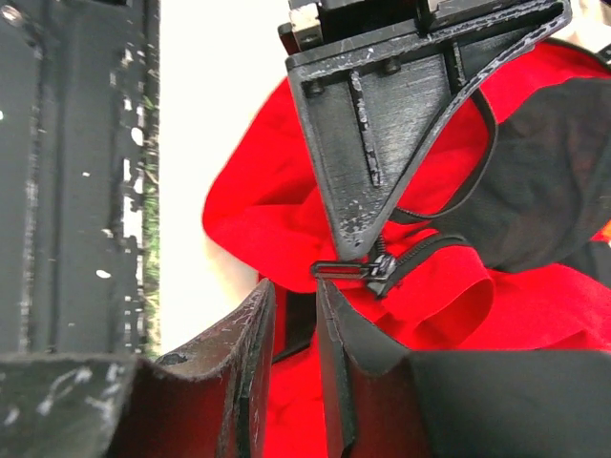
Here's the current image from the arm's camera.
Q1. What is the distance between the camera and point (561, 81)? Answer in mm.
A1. 339 millimetres.

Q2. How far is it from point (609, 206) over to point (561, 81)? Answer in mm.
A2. 125 millimetres.

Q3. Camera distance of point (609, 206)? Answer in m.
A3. 0.298 metres.

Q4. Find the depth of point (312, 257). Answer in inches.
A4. 7.6 inches.

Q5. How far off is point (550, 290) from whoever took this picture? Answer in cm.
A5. 30.5 centimetres.

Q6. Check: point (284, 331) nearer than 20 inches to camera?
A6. Yes.

